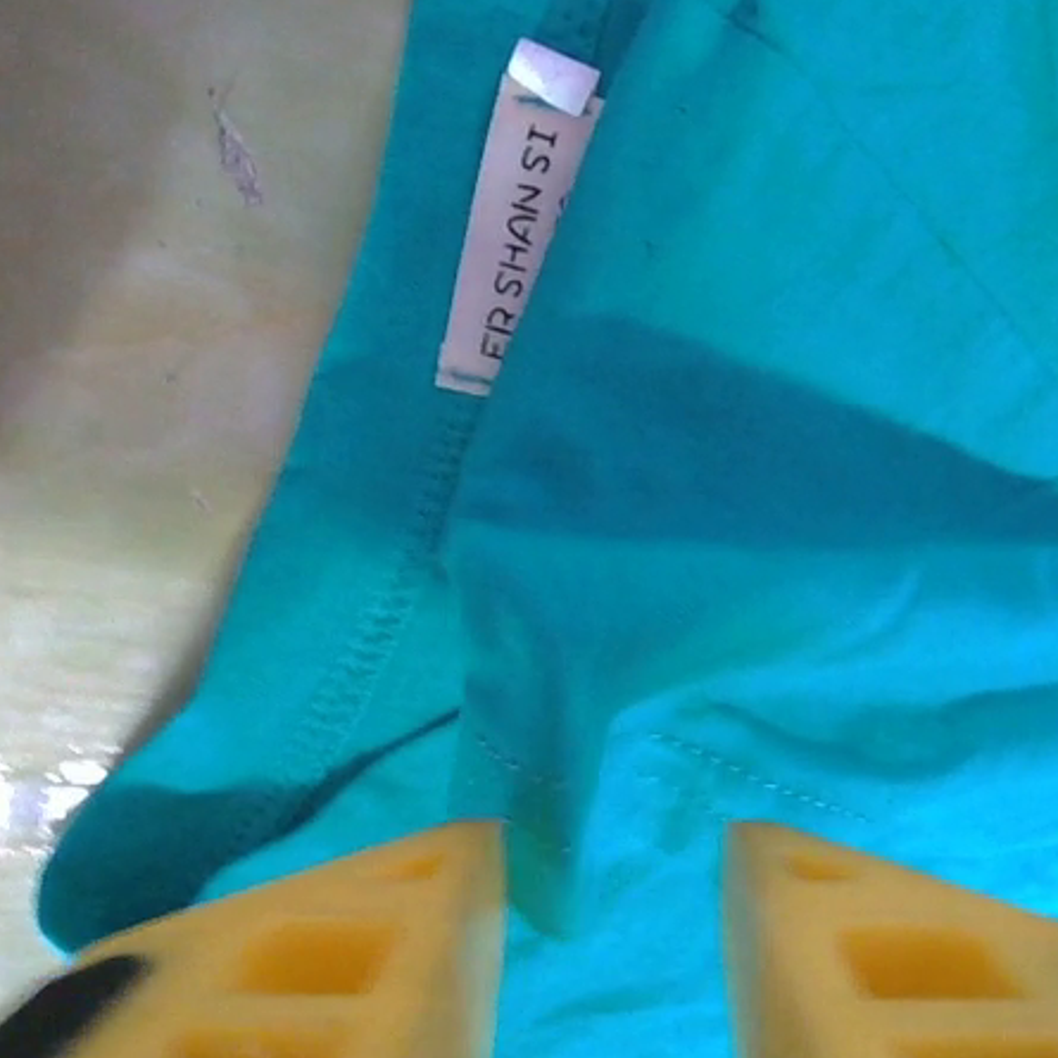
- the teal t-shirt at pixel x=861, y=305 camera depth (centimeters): 14.5
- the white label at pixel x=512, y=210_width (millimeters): 11
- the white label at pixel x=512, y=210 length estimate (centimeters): 4.3
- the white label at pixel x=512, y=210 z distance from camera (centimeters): 11.7
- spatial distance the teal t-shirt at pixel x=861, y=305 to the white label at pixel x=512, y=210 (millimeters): 59
